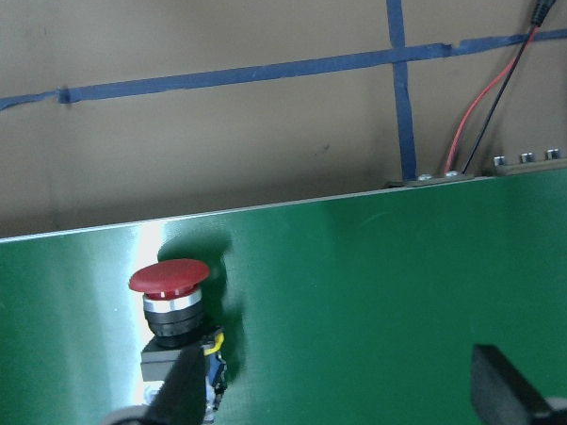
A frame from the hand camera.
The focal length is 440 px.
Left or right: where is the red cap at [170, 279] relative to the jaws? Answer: Left
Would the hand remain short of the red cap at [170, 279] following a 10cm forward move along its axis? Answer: Nope
